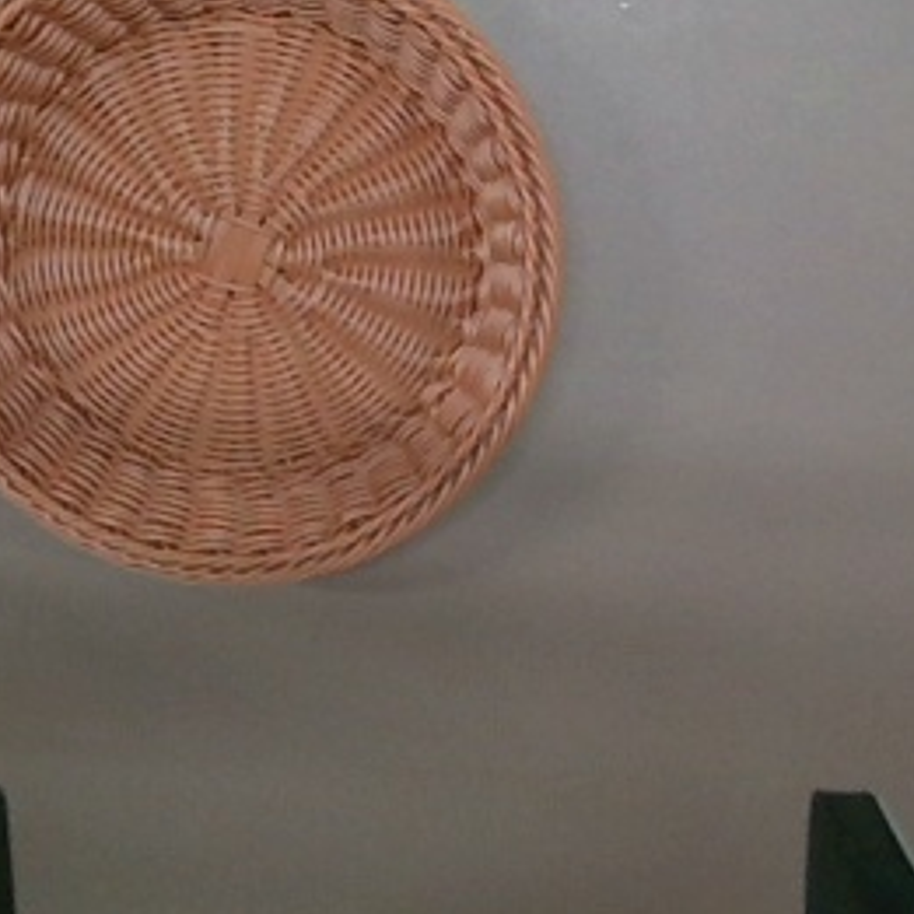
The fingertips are 498 mm off the table.
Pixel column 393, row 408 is 16 mm above the table.
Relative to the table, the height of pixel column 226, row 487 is 21 mm.
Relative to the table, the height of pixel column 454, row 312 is 17 mm.
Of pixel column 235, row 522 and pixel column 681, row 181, pixel column 681, row 181 is lower.
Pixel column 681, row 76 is 0 mm above the table.
